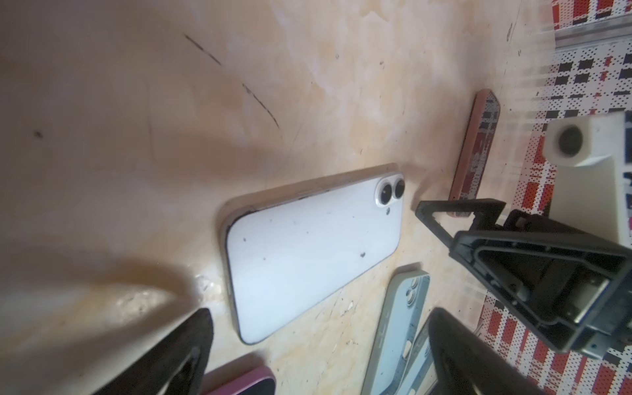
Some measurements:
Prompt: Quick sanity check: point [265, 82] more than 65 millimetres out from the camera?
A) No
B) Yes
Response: B)

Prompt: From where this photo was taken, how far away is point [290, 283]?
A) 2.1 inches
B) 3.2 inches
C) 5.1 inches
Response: C)

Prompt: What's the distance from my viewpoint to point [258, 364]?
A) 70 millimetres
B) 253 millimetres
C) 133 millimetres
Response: C)

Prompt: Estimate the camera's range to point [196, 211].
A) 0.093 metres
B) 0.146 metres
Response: A)

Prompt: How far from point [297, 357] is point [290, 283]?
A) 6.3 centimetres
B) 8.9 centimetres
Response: A)

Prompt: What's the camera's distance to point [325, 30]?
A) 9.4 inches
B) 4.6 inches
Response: B)

